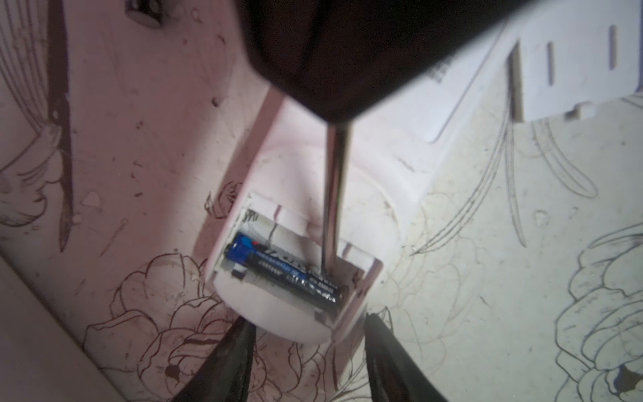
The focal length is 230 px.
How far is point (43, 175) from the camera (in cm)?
8.5
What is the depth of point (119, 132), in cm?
8.3
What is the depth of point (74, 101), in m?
0.081
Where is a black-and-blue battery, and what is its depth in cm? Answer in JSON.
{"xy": [269, 261], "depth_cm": 7.9}
